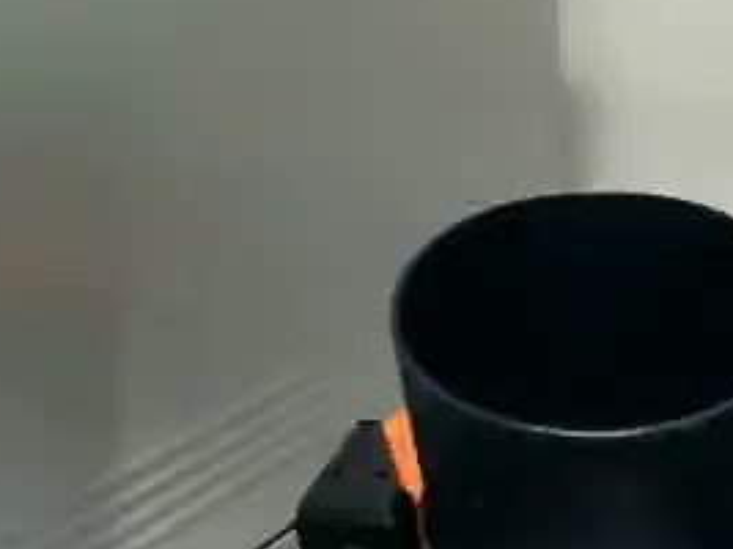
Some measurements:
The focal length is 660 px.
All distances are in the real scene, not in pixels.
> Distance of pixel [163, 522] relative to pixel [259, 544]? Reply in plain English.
4.7 cm
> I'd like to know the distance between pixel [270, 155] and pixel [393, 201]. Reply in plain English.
It comes to 6.3 cm.
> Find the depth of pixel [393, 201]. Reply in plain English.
30.9 cm, roughly.
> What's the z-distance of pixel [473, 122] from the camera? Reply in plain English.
About 32.7 cm from the camera.
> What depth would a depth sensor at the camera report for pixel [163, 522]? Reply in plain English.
Roughly 27.8 cm.
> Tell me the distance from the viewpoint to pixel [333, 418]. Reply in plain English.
Close to 31.7 cm.
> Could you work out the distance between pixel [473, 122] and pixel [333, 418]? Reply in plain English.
Approximately 15.5 cm.
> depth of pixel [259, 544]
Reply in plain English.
30.8 cm or so.
